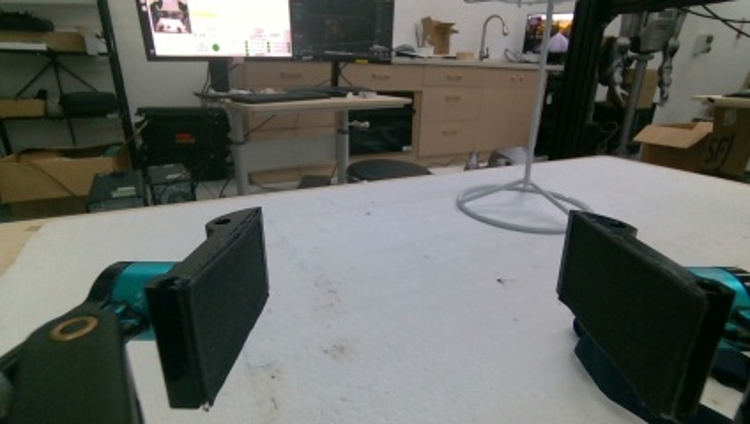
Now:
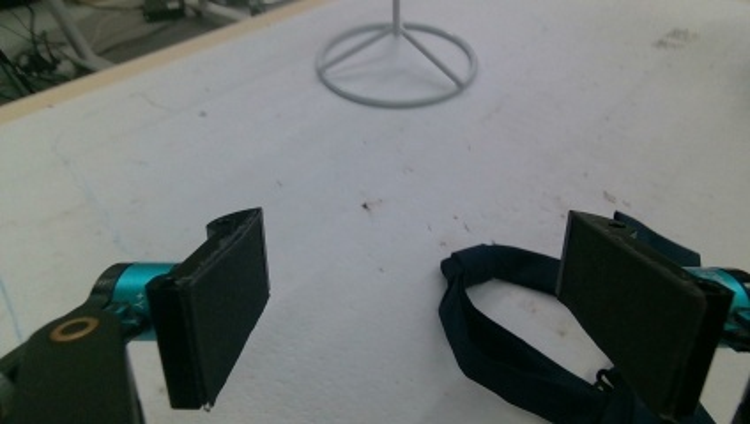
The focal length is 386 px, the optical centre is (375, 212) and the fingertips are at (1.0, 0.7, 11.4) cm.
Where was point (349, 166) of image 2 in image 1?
[485, 257]
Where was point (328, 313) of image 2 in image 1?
[467, 337]
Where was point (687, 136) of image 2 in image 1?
out of view
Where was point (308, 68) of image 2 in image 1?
[450, 201]
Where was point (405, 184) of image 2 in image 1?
[535, 274]
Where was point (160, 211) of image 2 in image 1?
[333, 255]
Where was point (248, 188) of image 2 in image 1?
[401, 255]
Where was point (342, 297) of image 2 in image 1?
[480, 330]
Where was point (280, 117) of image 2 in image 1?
[427, 223]
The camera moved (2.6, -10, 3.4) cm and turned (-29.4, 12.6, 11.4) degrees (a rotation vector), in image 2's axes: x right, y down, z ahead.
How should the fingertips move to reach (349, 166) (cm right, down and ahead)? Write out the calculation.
Match in image 1: (485, 257)
Lens distortion: small
Without the rotation = (485, 257) rotated by (29.4, -12.6, -11.4) degrees = (388, 37)
Shift in y = 37 - 166 = -129 px
Pixels from centre = 37 - 212 = -175 px
Depth = (focal length * move down - pixels from centre * move ahead) / shift = (386 * (-10) - (-175) * 3.4) / (-129) = (-3860 - (-595)) / (-129) = -3265 / (-129) = 25.3 cm
Right of the camera = (x - centre x) * depth / focal length = (349 - 375) * 25.3 / 386 = -1.7 cm
Down from the camera = (y - centre y) * depth / focal length = (166 - 212) * 25.3 / 386 = -3.0 cm
From the fingertips = (right, down, depth) - fingertips = (-1.7, -3.0, 25.3) - (1.0, 0.7, 11.4) = (-2.7, -3.7, 13.9) cm
Is that point where the fingertips would close? no
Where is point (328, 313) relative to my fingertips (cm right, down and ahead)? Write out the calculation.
Match in image 1: (467, 337)
Lens distortion: small
Without the rotation = (467, 337) rotated by (29.4, -12.6, -11.4) degrees = (380, 122)
Shift in y = 122 - 313 = -191 px
Pixels from centre = 122 - 212 = -90 px
Depth = (focal length * move down - pixels from centre * move ahead) / shift = (386 * (-10) - (-90) * 3.4) / (-191) = (-3860 - (-306)) / (-191) = -3554 / (-191) = 18.6 cm
Right of the camera = (x - centre x) * depth / focal length = (328 - 375) * 18.6 / 386 = -2.3 cm
Down from the camera = (y - centre y) * depth / focal length = (313 - 212) * 18.6 / 386 = 4.9 cm
From the fingertips = (right, down, depth) - fingertips = (-2.3, 4.9, 18.6) - (1.0, 0.7, 11.4) = (-3.3, 4.2, 7.2) cm
Is that point where the fingertips would close? no
